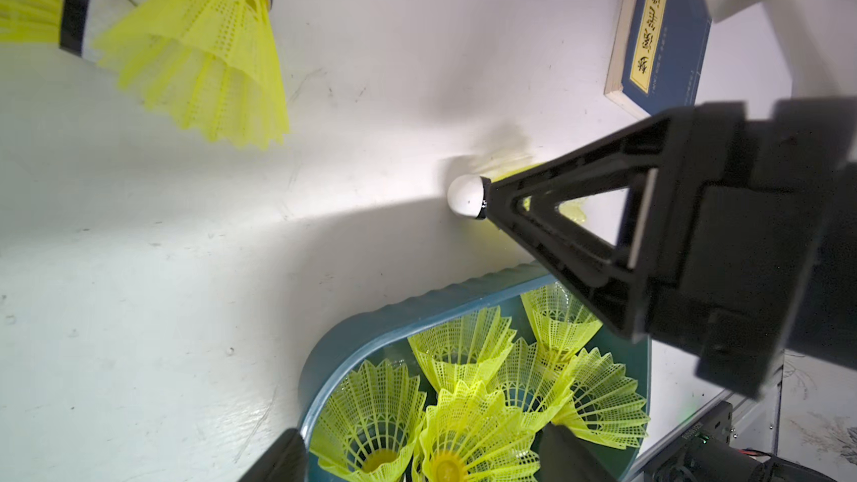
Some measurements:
1. Still short of the navy book at x=664, y=18 after the jaws advance 50 cm straight ahead?
[a] Yes
[b] No
b
2. Find the distance between the shuttlecock at x=368, y=424 and the camera.
[a] 7 cm
[b] 19 cm
[c] 12 cm
b
3. to reach the shuttlecock at x=368, y=424 do the jaws go right?
[a] No
[b] Yes
a
4. For a straight-on approach to the navy book at x=664, y=18, what lateral and vertical repositioning does the gripper need first?
[a] 21 cm right, then 12 cm up
[b] 21 cm left, then 12 cm down
[c] 21 cm right, then 12 cm down
[d] 21 cm left, then 12 cm up
a
